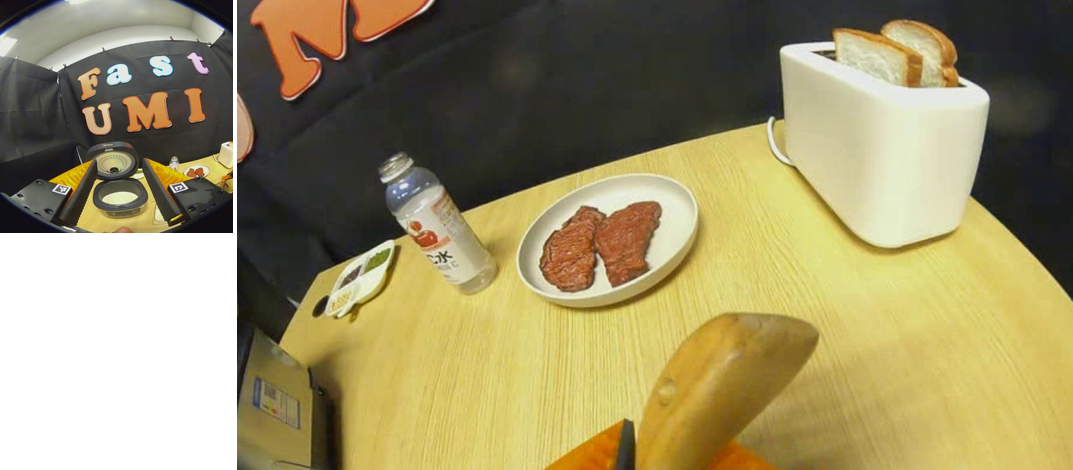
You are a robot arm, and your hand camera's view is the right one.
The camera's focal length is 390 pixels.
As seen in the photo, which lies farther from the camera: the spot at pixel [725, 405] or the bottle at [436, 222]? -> bottle at [436, 222]
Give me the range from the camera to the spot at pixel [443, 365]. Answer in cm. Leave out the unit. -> 30.5
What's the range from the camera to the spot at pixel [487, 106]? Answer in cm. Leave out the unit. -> 48.0
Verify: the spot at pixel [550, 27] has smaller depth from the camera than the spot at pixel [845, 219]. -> no
